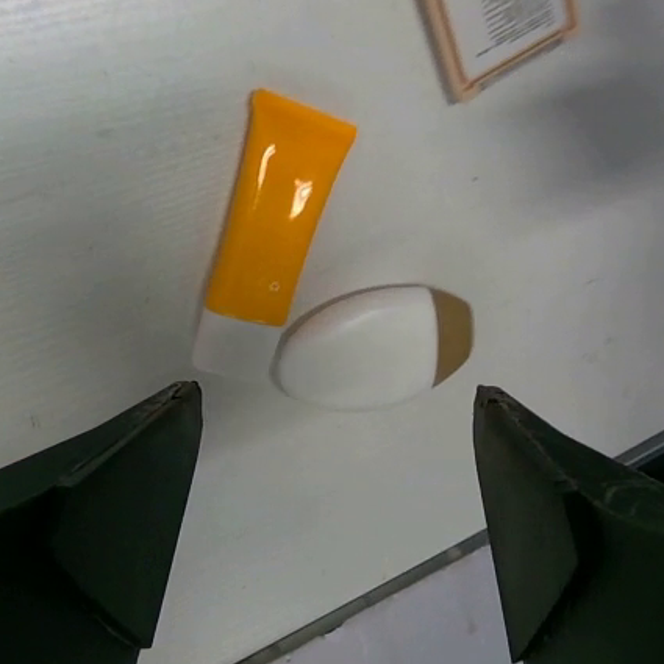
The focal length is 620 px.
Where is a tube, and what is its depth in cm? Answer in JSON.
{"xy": [297, 146], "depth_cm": 24.4}
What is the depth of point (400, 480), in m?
0.361
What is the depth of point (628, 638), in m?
0.065
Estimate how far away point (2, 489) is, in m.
0.082
